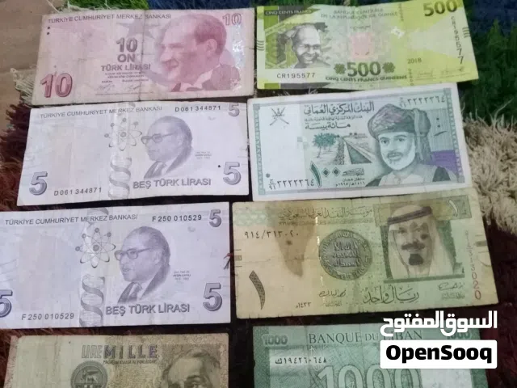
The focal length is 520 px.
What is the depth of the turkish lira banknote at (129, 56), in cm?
32.2
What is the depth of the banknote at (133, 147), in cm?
30.0
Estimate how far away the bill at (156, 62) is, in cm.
32.2
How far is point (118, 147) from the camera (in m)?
0.30
